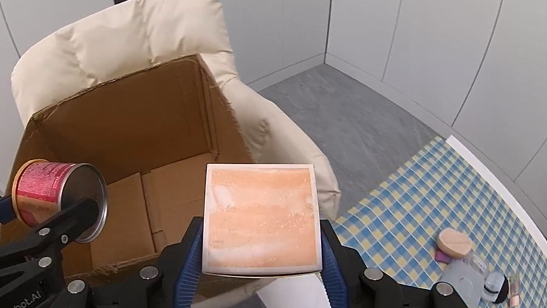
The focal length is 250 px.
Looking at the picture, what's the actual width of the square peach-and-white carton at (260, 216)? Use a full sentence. The breadth of the square peach-and-white carton at (260, 216) is about 49 millimetres.
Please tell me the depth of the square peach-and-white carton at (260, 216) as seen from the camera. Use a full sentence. Looking through the camera, the square peach-and-white carton at (260, 216) is about 105 millimetres away.
